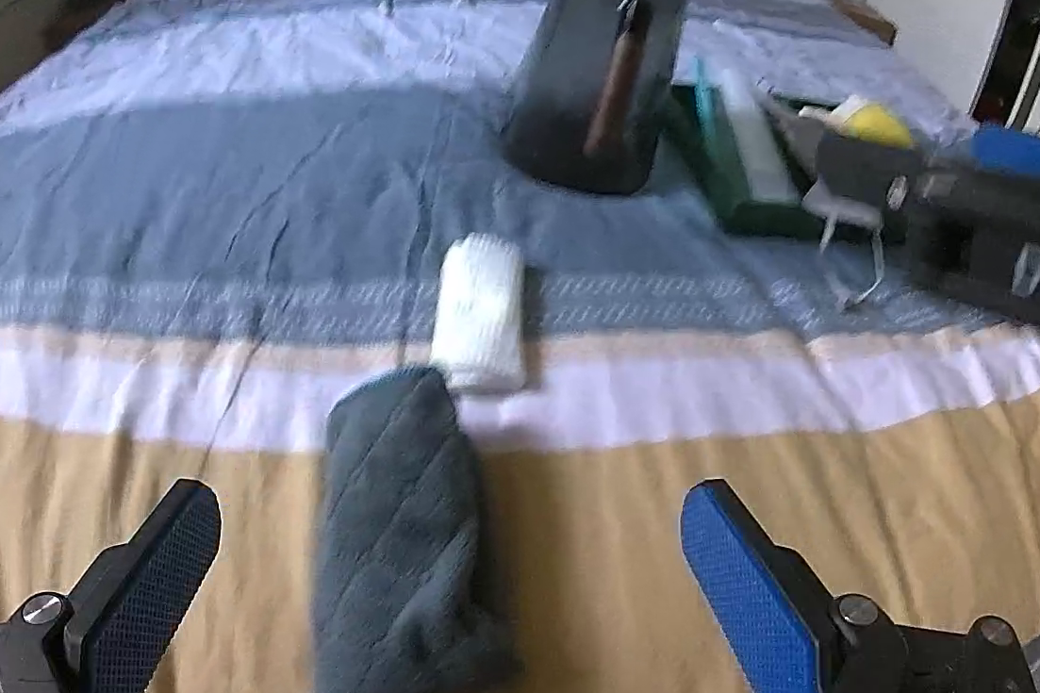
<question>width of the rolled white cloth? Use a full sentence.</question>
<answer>To fit around the rolled white cloth, the fingers should spread 4.8 centimeters.</answer>
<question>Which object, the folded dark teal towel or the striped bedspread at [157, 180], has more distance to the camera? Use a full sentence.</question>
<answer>Between the striped bedspread and the folded dark teal towel, the one that lies farther from the camera is the striped bedspread.</answer>
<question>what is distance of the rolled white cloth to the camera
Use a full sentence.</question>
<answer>The distance from the camera to the rolled white cloth comes out to 31.1 centimeters.</answer>
